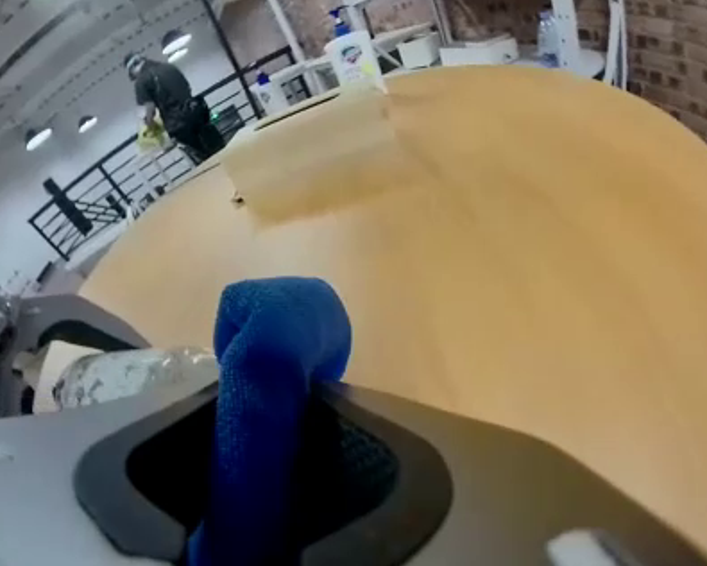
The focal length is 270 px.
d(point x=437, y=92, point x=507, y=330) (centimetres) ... 45.9
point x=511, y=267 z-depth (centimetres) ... 18.5
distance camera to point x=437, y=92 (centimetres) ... 43.2
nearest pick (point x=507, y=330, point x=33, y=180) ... point x=507, y=330
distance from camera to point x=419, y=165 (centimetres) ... 29.1
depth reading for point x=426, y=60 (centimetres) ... 98.6
